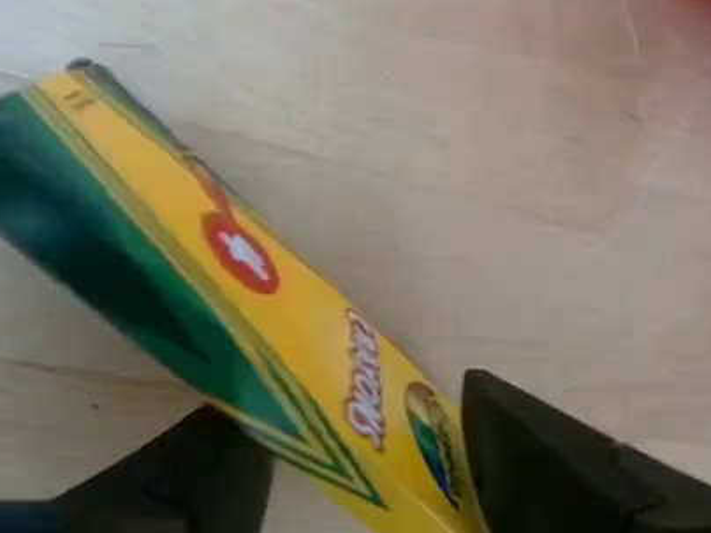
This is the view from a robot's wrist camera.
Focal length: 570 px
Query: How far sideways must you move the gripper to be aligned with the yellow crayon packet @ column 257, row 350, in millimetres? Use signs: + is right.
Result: -17
